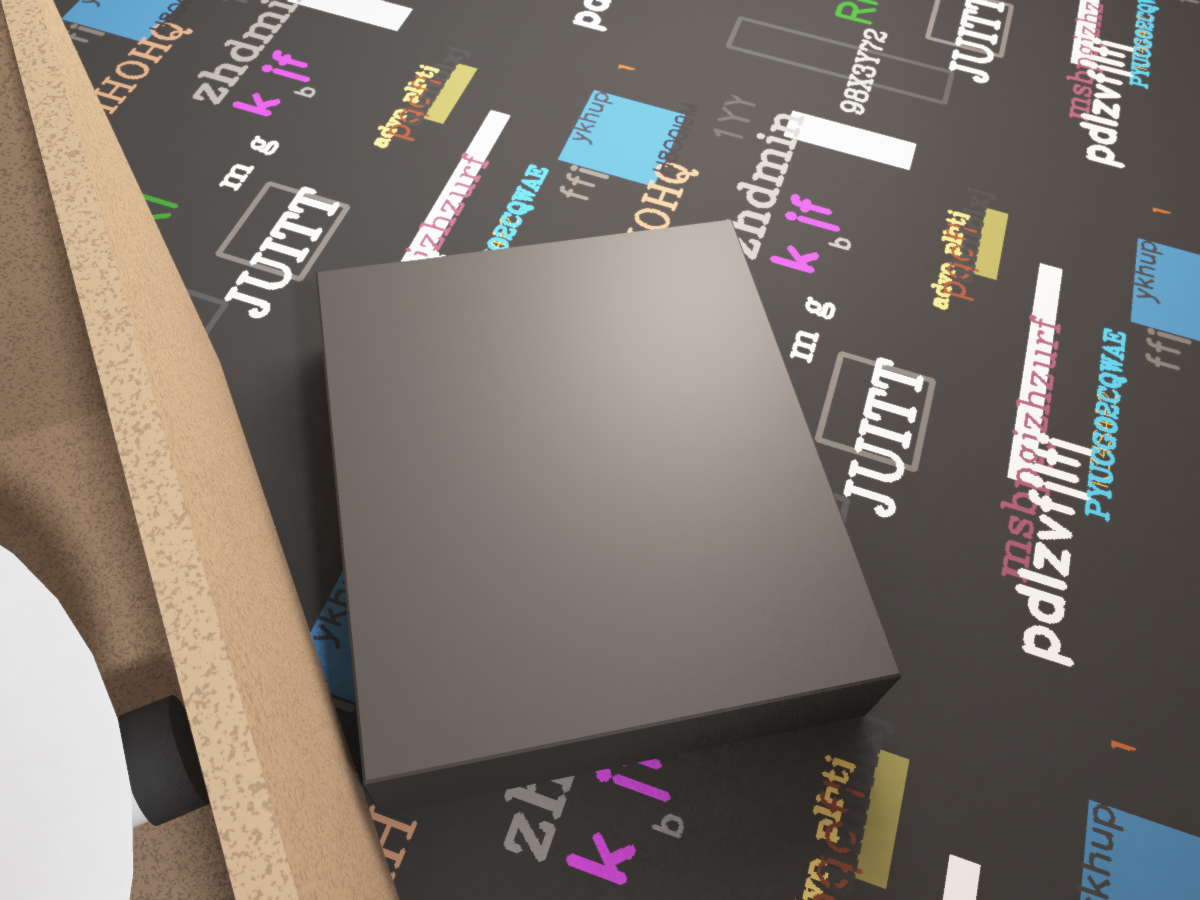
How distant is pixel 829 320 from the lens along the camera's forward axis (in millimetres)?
399

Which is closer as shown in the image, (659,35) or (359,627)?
(359,627)

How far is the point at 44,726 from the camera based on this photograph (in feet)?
0.660

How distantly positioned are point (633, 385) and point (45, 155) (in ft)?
0.601

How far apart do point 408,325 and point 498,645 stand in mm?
116

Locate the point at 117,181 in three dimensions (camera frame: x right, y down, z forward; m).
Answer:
(-0.114, -0.063, 0.241)

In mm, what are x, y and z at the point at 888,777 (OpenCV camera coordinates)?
(87, 99, 309)

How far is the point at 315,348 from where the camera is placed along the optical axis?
14.98 inches

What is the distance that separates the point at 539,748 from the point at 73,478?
0.191 m

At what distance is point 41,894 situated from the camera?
19.3 cm

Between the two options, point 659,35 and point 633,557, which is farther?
point 659,35

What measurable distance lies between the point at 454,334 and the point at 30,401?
14.4cm

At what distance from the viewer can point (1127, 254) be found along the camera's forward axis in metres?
0.425

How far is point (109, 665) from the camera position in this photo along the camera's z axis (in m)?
0.312

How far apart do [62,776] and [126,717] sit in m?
0.064

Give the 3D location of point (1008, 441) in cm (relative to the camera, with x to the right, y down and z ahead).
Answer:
(15.0, -0.3, 37.4)

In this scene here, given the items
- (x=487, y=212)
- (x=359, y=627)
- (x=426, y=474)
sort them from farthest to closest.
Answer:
(x=487, y=212), (x=426, y=474), (x=359, y=627)

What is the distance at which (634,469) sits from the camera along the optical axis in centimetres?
31.5

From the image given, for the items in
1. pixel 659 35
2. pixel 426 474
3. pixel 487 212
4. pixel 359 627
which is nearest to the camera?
pixel 359 627

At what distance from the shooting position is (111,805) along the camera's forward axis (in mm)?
193

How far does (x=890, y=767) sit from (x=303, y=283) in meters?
0.274

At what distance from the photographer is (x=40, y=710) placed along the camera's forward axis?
0.663ft
